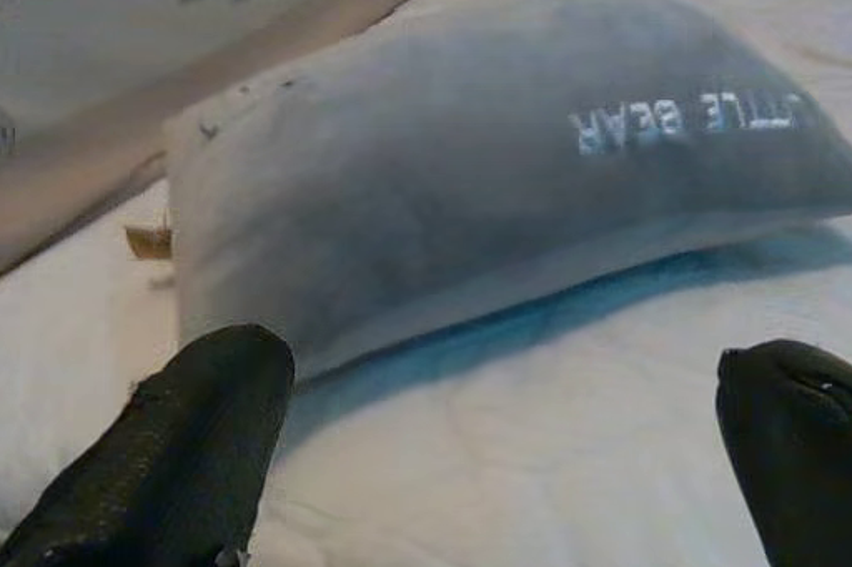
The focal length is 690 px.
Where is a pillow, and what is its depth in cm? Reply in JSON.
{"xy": [436, 173], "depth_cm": 34.0}
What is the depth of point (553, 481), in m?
0.34
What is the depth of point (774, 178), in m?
0.38
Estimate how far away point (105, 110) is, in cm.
63.0
